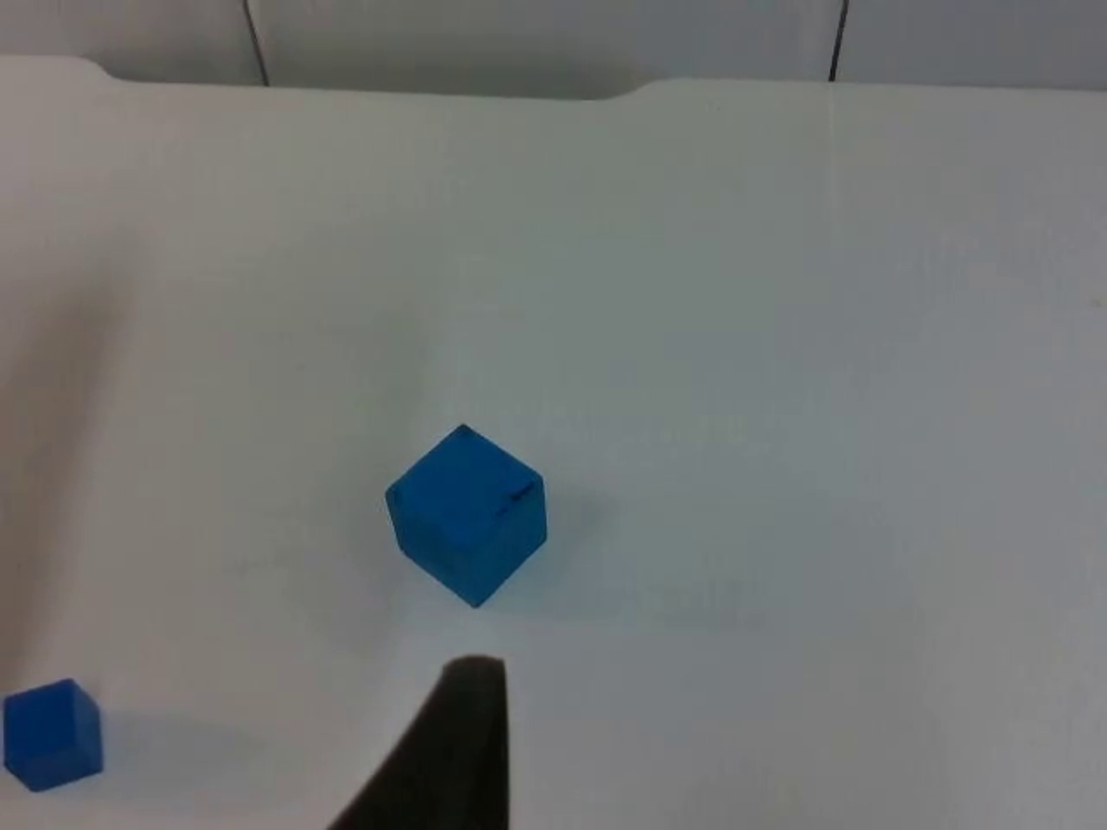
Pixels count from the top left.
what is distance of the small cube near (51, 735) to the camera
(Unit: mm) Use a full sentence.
The range from the camera to the small cube near (51, 735) is 412 mm.
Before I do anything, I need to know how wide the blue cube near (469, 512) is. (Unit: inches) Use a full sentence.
The width across the blue cube near (469, 512) works out to 2.6 in.
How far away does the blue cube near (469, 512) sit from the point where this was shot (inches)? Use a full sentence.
The blue cube near (469, 512) has a depth from the camera of 17.4 in.
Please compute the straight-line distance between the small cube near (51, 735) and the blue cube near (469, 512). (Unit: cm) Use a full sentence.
From the small cube near (51, 735) to the blue cube near (469, 512) it is 18.3 cm.
